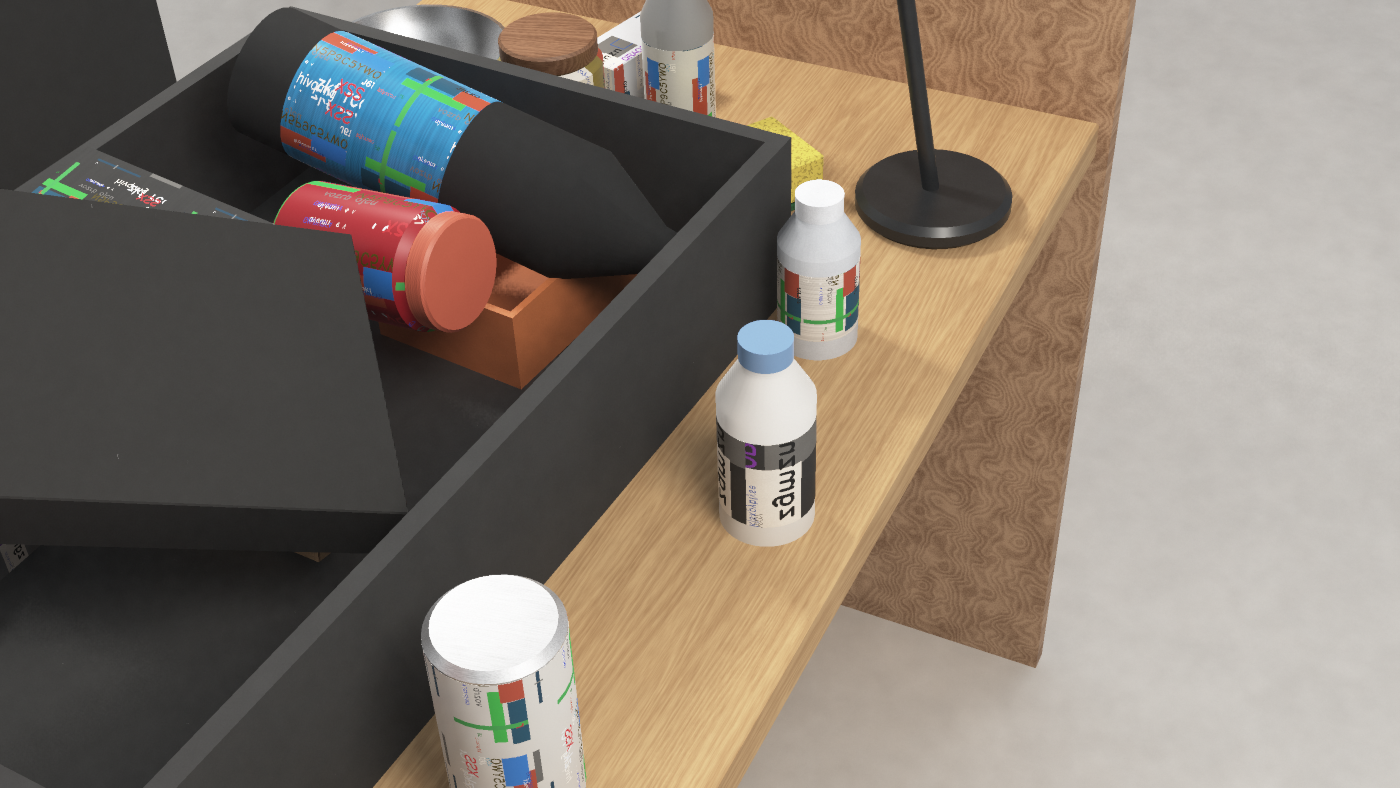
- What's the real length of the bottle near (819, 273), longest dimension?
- It's 11.6 cm long.
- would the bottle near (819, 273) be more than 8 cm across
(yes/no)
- no
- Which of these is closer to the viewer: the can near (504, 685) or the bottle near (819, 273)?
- the can
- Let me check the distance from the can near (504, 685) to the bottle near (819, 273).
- Best guess: 39.9 cm.
